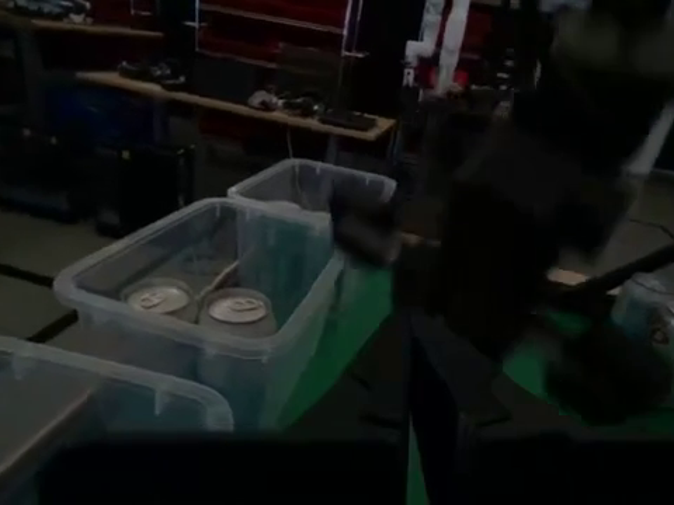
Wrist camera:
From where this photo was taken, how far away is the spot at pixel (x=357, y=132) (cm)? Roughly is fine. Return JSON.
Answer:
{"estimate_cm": 245}
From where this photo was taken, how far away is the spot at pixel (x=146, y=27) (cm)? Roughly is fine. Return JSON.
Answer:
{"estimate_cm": 367}
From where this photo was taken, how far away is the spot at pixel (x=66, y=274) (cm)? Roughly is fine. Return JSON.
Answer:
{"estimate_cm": 35}
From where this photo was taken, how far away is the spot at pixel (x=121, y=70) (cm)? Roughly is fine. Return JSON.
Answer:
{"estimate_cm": 288}
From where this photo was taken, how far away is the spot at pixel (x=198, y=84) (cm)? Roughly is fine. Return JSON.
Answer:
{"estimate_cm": 275}
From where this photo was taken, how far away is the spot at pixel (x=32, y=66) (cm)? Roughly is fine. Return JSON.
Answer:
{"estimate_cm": 293}
